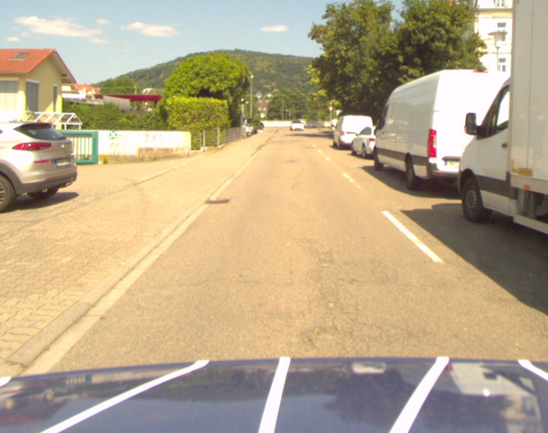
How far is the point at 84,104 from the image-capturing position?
4312 centimetres

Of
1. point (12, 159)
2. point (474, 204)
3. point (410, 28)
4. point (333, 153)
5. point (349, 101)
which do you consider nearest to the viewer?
point (474, 204)

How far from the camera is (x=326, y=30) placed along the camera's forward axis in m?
40.9

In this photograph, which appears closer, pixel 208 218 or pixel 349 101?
pixel 208 218

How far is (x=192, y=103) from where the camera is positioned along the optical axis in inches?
974

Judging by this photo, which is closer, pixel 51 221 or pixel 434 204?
pixel 51 221

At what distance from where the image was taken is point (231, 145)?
28.5 metres

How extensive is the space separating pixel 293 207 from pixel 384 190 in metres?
2.22

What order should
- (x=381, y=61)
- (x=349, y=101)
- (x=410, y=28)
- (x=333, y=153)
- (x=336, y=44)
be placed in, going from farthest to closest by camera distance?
(x=349, y=101) > (x=336, y=44) > (x=381, y=61) > (x=410, y=28) > (x=333, y=153)

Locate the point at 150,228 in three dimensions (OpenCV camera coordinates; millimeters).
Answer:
(-1964, 146, 7664)

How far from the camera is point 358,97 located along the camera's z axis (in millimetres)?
42536

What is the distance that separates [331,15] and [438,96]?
120ft

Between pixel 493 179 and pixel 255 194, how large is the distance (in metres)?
5.80

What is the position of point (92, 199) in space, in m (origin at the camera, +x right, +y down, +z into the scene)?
(-3.88, -0.41, 10.21)

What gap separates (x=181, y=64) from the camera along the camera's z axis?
95.5ft

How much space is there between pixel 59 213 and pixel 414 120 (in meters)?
7.57

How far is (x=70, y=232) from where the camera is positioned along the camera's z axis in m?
7.18

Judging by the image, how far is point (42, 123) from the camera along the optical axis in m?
33.7

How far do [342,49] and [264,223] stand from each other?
35161mm

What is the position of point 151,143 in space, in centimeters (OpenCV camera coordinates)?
(-557, -337, 2115)

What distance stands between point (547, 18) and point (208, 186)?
9.19m

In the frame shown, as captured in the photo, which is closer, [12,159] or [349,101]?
[12,159]

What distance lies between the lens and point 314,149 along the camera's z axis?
76.0 feet
